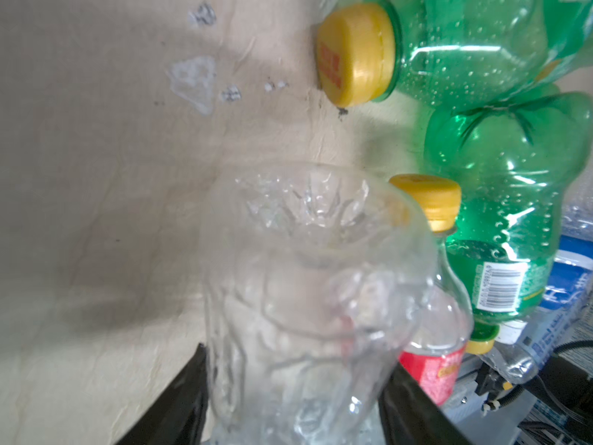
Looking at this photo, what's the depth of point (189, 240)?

roughly 10.2 cm

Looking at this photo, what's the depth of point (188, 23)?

roughly 7.8 cm

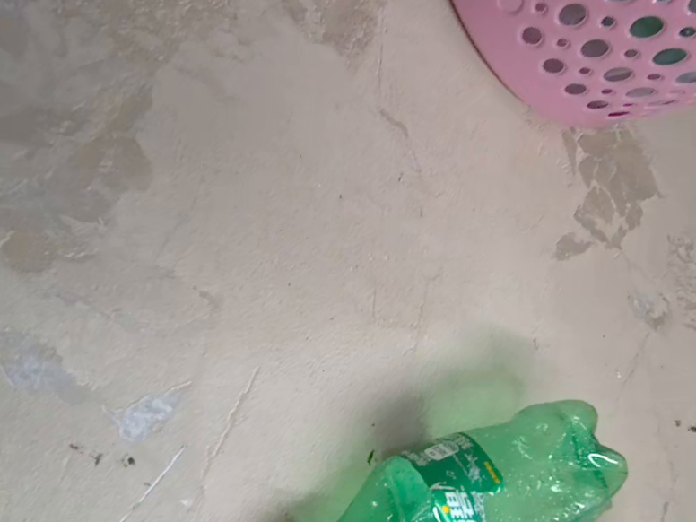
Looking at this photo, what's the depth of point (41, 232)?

roughly 21.6 cm

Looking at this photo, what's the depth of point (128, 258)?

roughly 22.8 cm

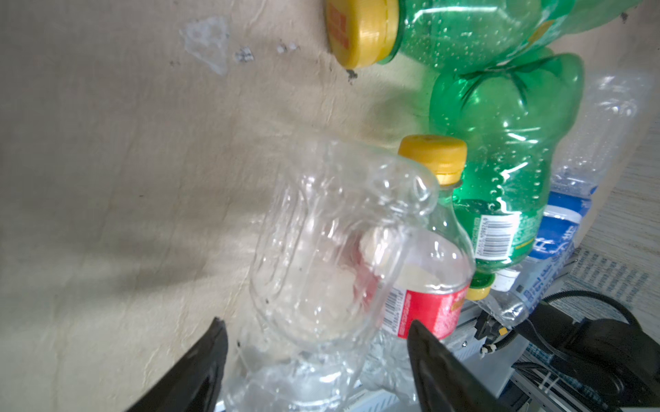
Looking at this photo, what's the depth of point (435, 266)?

roughly 10.8 cm

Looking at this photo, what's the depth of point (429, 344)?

roughly 7.9 cm

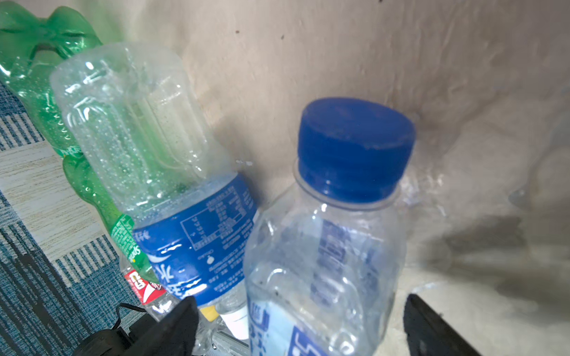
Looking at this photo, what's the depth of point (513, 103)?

roughly 6.3 cm

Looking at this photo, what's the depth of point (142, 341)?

roughly 7.4 cm

